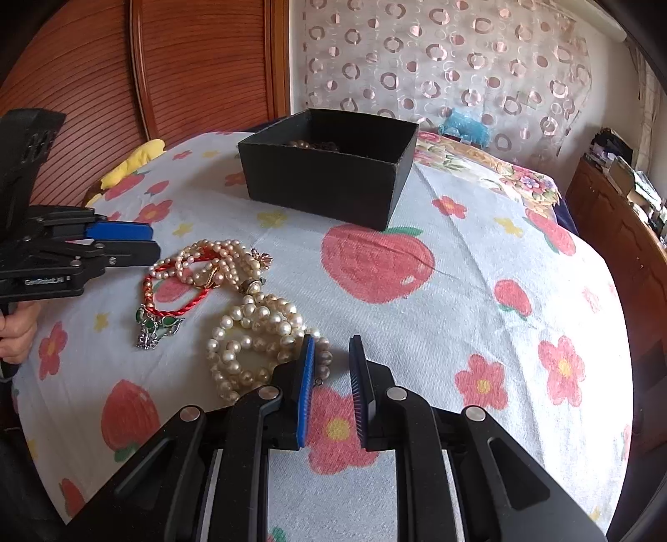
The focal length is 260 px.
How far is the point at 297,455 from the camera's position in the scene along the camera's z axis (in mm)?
94

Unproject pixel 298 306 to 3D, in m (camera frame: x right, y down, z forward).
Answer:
(-0.019, 0.015, 0.146)

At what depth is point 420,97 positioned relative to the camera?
1470mm

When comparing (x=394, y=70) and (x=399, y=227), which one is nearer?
(x=399, y=227)

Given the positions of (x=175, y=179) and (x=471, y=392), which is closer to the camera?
(x=471, y=392)

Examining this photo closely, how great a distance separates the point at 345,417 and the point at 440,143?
1300mm

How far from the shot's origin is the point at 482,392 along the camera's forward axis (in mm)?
110

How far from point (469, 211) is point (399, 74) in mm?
1907

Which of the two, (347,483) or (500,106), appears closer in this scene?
(347,483)

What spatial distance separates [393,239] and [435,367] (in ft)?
0.322

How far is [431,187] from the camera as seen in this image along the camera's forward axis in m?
0.237

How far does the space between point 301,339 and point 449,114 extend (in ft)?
6.744

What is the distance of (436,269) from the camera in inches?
6.49

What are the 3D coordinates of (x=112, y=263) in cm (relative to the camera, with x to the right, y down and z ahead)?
(-14.1, -1.1, 11.9)

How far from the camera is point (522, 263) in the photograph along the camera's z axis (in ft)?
0.563

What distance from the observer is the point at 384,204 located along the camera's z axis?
16.9 centimetres

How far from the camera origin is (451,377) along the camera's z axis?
0.118 metres

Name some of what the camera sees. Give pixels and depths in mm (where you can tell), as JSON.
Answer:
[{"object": "red cord bracelet", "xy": [175, 300]}, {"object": "green-stone pendant", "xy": [156, 327], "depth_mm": 127}, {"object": "round table", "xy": [500, 249], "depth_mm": 181}, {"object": "curtain", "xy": [438, 62]}, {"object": "black open box", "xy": [329, 183], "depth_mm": 174}, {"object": "yellow plush toy", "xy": [129, 163], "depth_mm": 436}]
